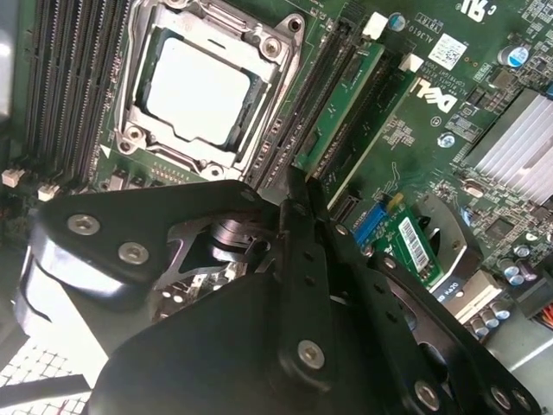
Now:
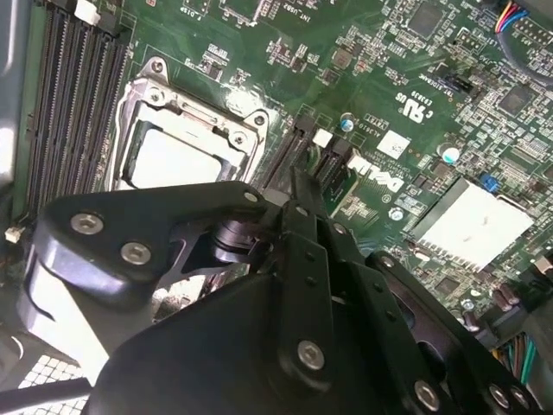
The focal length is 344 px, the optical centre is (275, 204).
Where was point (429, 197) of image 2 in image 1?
[486, 117]
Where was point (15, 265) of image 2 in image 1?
[13, 222]
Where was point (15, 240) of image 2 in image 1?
[13, 185]
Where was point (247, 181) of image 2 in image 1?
[278, 104]
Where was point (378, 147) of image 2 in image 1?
[430, 56]
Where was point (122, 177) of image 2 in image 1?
[135, 104]
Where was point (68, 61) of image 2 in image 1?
out of view
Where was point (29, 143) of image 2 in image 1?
[29, 65]
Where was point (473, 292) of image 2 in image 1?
[528, 236]
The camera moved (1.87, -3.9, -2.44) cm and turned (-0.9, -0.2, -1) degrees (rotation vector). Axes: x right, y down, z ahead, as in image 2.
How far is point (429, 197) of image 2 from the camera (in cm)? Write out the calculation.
In image 1: (486, 117)
Lens distortion: small
With the camera's turn undone = (486, 117) rotated by (0.9, 0.2, 1) degrees = (490, 115)
Shift in y = 115 - 197 = -82 px
Pixels from centre = 115 - 204 = -89 px
Depth = (focal length * move down - pixels from centre * move ahead) / shift = (344 * (-3.9) - (-89) * (-2.44)) / (-82) = (-1341.6 - 217.16) / (-82) = -1558.76 / (-82) = 19.0 cm
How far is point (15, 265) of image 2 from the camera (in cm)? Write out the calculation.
In image 1: (13, 222)
Lens distortion: small
With the camera's turn undone = (13, 222) rotated by (0.9, 0.2, 1) degrees = (15, 212)
Shift in y = 212 - 265 = -53 px
Pixels from centre = 212 - 204 = 8 px
Depth = (focal length * move down - pixels from centre * move ahead) / shift = (344 * (-3.9) - 8 * (-2.44)) / (-53) = (-1341.6 - (-19.52)) / (-53) = -1322.08 / (-53) = 24.9 cm
